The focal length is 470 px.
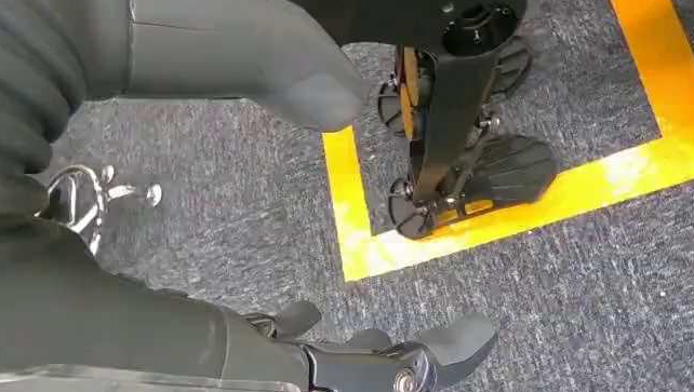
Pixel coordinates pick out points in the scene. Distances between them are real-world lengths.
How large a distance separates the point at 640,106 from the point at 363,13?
483mm

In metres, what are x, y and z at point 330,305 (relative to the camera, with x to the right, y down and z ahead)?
(-0.027, 0.178, 0.760)

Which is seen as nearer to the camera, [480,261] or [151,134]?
[480,261]

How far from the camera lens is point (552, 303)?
0.581 meters

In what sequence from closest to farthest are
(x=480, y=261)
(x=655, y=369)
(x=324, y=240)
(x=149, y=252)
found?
(x=655, y=369), (x=480, y=261), (x=324, y=240), (x=149, y=252)

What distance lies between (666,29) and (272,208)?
66.5cm

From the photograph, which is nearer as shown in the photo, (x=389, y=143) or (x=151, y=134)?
(x=389, y=143)

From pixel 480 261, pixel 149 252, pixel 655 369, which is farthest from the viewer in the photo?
pixel 149 252

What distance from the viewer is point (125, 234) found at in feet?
3.524

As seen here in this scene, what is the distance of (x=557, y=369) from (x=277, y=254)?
0.492 m

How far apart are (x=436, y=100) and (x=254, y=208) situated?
1.915 feet

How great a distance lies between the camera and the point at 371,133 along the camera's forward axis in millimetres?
800

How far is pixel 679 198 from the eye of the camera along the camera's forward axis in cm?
53.3

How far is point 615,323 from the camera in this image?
538 millimetres

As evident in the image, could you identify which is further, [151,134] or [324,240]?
[151,134]

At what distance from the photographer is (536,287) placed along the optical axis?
0.597 meters

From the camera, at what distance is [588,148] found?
0.603 metres

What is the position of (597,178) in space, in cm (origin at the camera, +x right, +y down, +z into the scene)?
(32.4, -2.2, 58.9)

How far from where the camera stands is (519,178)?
62.4 centimetres

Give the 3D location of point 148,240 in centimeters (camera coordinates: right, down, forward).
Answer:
(-42.9, 9.7, 103.2)

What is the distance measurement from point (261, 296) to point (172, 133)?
1.511 ft

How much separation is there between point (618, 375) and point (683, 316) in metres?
0.099

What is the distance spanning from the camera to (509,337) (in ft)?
1.967
